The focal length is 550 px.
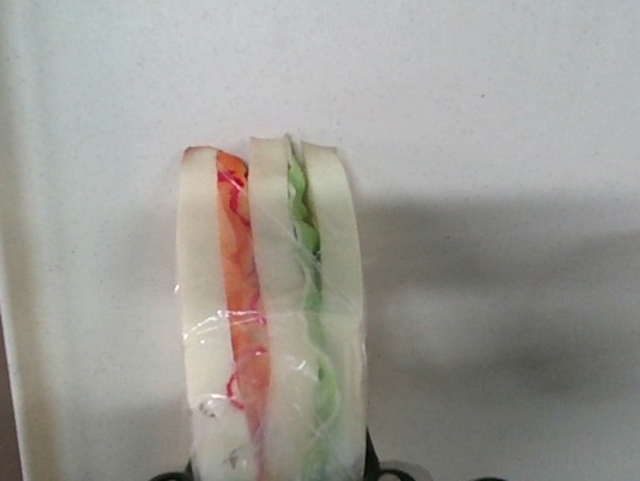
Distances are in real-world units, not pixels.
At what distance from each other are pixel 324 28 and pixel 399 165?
0.159 feet

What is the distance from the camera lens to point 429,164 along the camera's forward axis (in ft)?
0.575

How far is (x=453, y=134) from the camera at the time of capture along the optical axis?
0.569ft

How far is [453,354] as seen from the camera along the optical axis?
188mm

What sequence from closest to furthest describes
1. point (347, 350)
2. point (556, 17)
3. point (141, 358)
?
point (347, 350), point (556, 17), point (141, 358)

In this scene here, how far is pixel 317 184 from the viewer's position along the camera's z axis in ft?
0.470

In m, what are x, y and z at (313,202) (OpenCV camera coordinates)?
(-0.002, -0.010, 0.139)

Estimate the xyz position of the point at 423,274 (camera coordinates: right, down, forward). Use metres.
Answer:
(0.035, 0.011, 0.182)

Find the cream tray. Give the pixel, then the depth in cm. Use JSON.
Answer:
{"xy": [547, 75], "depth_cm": 16.9}

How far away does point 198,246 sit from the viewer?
0.132 metres

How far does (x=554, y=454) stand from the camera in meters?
0.194

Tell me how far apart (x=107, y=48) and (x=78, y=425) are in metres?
0.130

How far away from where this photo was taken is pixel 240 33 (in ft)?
0.553

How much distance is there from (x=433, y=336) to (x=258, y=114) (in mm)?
94

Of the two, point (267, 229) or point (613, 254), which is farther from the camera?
point (613, 254)

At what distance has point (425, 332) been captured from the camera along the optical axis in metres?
0.186

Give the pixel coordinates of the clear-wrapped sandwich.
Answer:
(269, 343)

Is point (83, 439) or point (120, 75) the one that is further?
point (83, 439)
